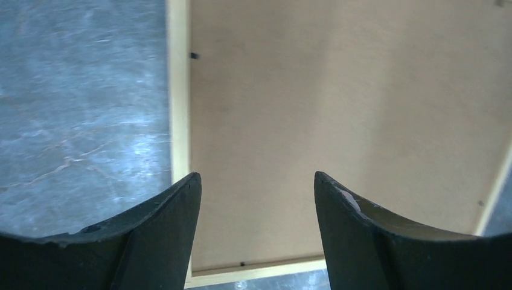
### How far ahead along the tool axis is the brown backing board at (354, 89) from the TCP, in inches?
5.4 in

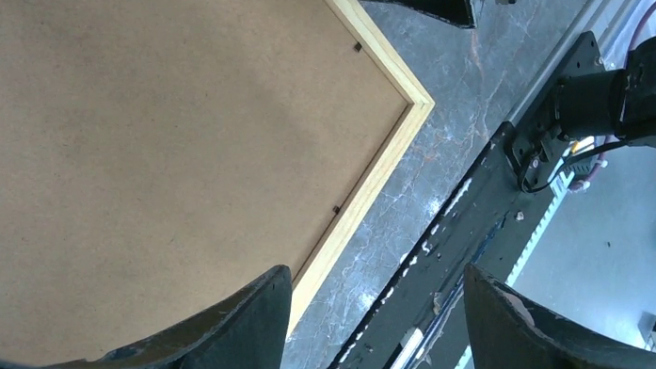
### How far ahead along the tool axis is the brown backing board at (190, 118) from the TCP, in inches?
4.1 in

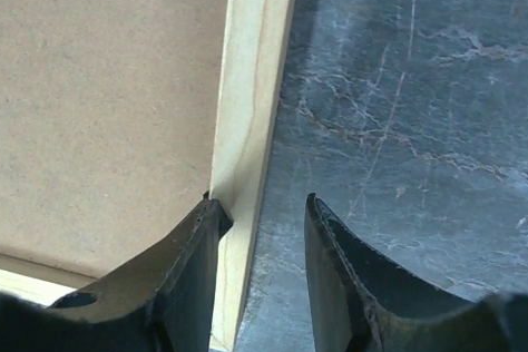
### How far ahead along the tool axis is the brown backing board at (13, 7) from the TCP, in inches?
1.7 in

